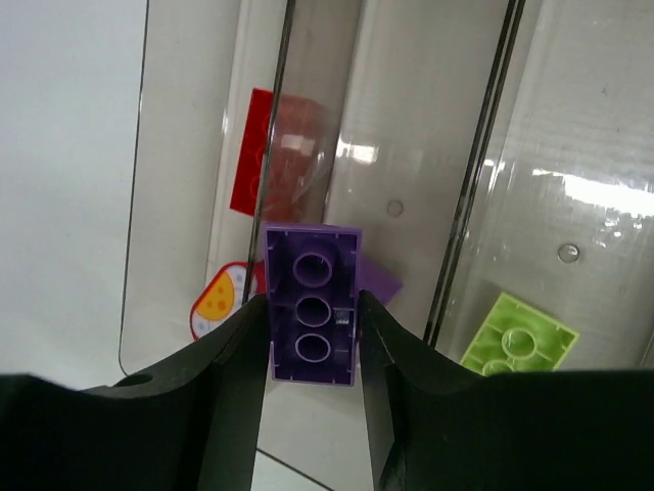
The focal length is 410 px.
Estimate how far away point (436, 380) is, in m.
0.070
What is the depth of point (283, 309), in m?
0.138
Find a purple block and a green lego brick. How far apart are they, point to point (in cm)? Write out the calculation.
Purple block: at (312, 260), depth ≈ 13.6 cm
Green lego brick: at (518, 338), depth ≈ 16.3 cm
Difference in the image plane ≈ 8.9 cm
Depth difference = 16.3 - 13.6 = 2.7 cm
Total distance = √(difference in the image plane² + depth difference²) = √(8.9² + 2.7²) = 9.3 cm
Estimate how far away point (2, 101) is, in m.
0.349
